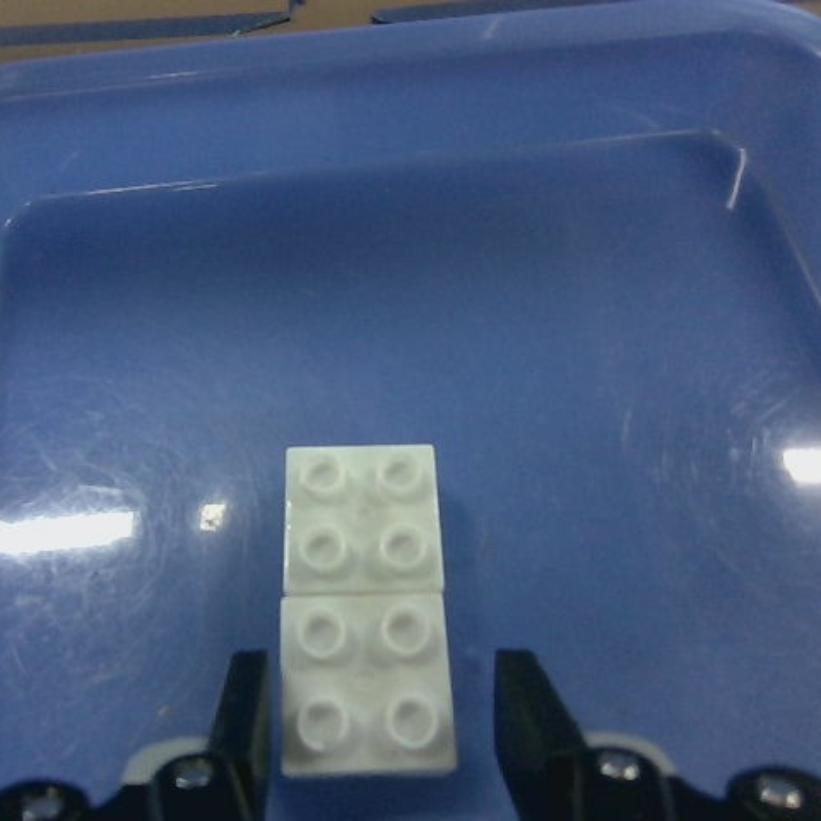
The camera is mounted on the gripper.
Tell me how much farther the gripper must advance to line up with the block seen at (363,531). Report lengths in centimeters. 0.7
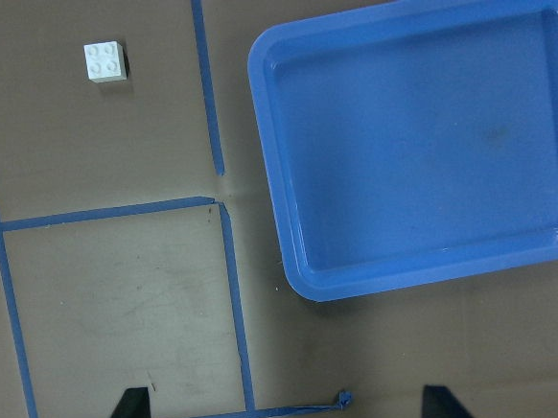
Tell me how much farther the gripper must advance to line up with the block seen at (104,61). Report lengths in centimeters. 28.9
